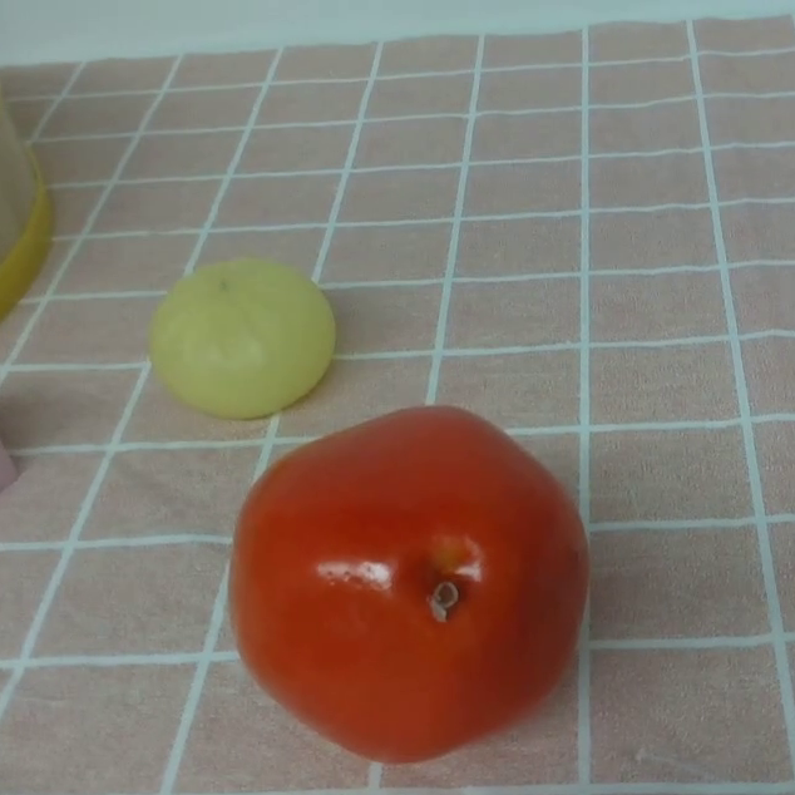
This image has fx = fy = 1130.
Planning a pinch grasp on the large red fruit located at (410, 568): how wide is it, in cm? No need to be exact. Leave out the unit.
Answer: 8
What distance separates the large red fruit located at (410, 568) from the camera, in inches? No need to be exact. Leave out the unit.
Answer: 9
